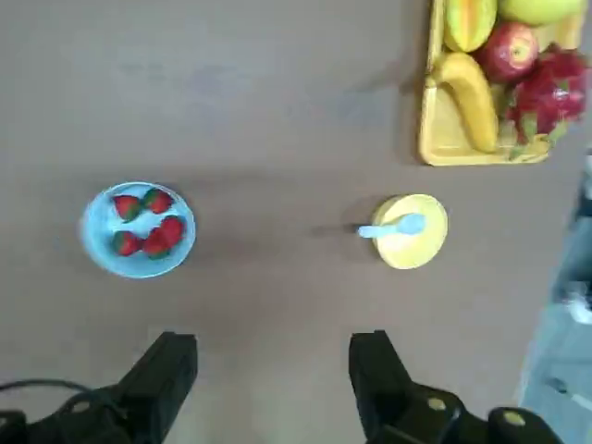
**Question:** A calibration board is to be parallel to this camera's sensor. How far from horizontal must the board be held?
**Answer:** 23°.

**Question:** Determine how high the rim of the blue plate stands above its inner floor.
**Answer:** 3.8 cm.

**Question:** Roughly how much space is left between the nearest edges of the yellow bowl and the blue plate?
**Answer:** 25.6 cm.

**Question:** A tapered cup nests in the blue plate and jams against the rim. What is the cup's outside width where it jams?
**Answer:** 11.2 cm.

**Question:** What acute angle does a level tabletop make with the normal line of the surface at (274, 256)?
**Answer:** 90°.

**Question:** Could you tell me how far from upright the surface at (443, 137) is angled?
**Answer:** 88°.

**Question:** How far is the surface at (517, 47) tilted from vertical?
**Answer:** 81°.

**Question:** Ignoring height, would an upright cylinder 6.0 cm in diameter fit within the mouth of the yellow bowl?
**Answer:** Yes.

